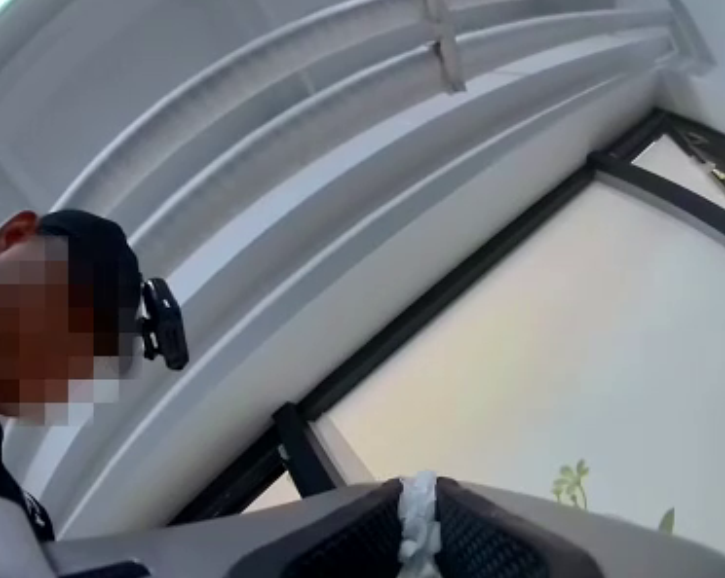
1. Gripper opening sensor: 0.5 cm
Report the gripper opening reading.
0.5 cm
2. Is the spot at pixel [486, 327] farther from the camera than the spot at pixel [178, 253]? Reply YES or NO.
YES
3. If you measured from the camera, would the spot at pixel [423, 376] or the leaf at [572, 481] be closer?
The leaf at [572, 481]
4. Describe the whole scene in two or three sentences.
The camera looks up at an angle toward a white ceiling with curved, stepped mouldings and large pale panels in dark frames. A person with a blurred-out face, wearing dark headwear with a black device on it, is at the left edge. At the bottom, dark textured gripper fingers hold a crumpled whitish material, and some green leaf shapes appear against the pale panel on the right.
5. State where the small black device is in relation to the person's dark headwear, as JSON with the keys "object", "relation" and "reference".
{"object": "small black device", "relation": "attached to the front of", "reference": "dark headwear"}
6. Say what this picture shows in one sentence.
A tilted view from a gripper holding something whitish and crumpled, with a person with a pixelated face on the left and a pale ceiling and dark-framed panels behind.
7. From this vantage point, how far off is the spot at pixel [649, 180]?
83.9cm
